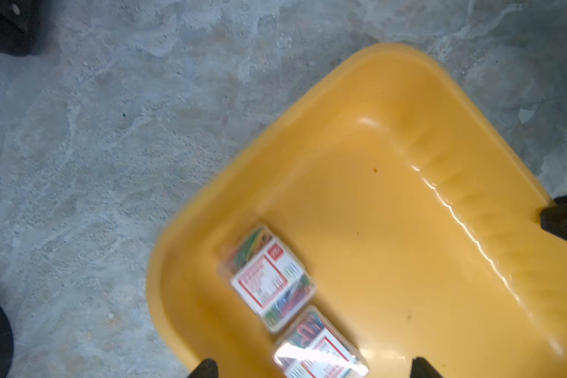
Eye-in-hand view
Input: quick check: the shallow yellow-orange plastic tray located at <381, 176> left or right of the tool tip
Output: right
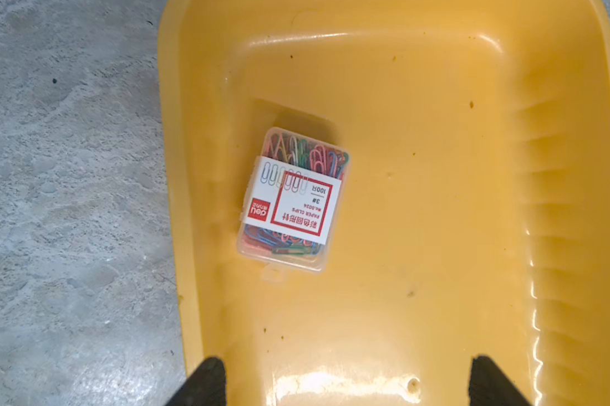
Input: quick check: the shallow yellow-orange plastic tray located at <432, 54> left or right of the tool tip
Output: right
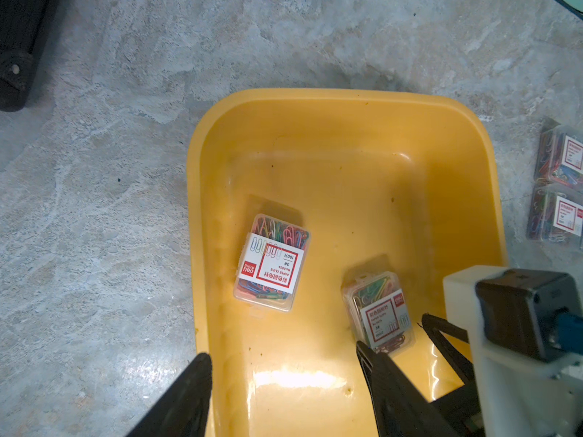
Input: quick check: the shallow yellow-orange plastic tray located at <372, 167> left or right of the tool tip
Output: right
